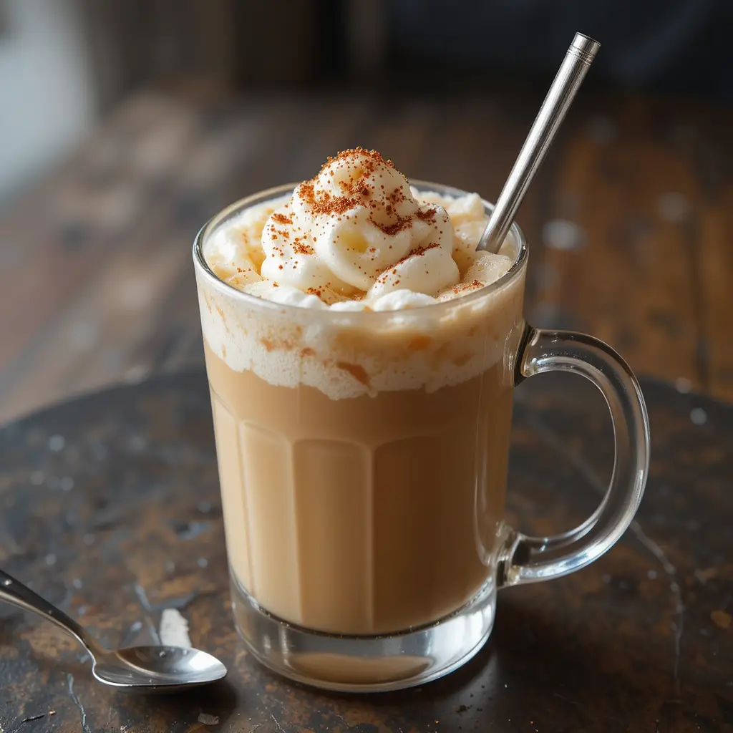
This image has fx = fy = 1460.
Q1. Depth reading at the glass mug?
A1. It's roughly 0.367 meters from the lens.

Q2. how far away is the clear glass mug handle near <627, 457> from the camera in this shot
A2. About 0.391 meters from the camera.

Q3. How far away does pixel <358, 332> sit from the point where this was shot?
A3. Depth: 0.344 meters.

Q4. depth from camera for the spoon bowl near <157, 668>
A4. The depth is 0.388 meters.

